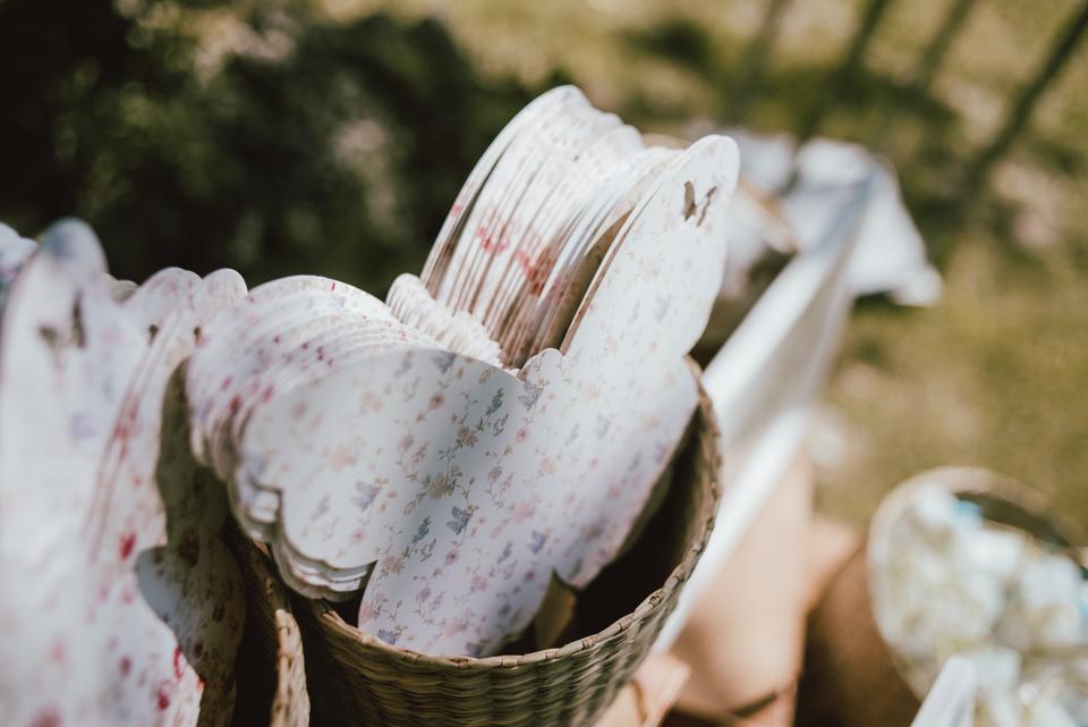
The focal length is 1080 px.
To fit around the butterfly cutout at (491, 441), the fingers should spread 21.3 centimeters.
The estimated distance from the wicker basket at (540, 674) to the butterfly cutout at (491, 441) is 9.1 centimeters.
